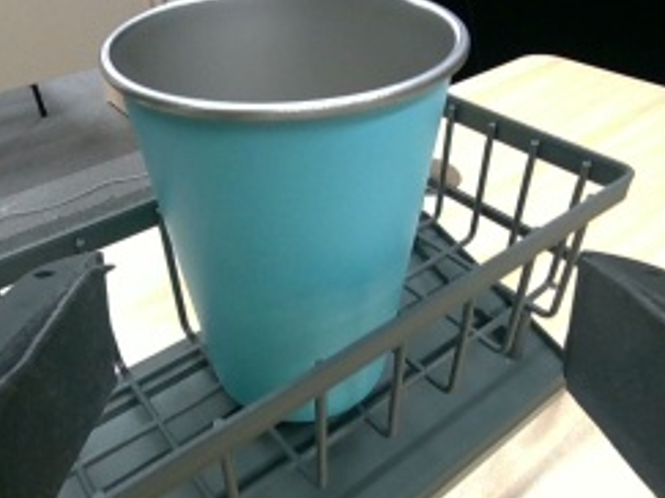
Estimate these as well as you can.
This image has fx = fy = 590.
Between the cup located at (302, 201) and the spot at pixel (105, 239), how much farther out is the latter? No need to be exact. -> 57 millimetres
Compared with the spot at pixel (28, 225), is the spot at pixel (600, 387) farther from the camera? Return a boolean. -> false
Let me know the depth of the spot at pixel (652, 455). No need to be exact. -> 81 millimetres
